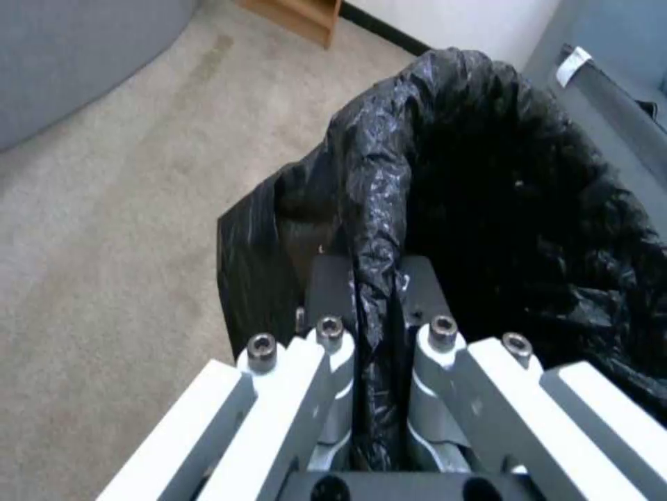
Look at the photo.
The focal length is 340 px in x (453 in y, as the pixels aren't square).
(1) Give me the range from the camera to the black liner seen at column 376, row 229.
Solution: Its depth is about 9.7 centimetres.
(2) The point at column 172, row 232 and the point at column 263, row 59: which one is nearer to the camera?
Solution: The point at column 172, row 232 is closest.
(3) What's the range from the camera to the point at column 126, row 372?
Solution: It's about 43.1 centimetres away.
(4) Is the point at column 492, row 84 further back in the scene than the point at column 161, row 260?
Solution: no
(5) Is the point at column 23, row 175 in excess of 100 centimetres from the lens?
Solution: no
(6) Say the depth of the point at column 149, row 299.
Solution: Depth: 49.3 centimetres.
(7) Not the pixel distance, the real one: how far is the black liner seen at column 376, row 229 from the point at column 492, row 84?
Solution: My estimate is 10.2 centimetres.
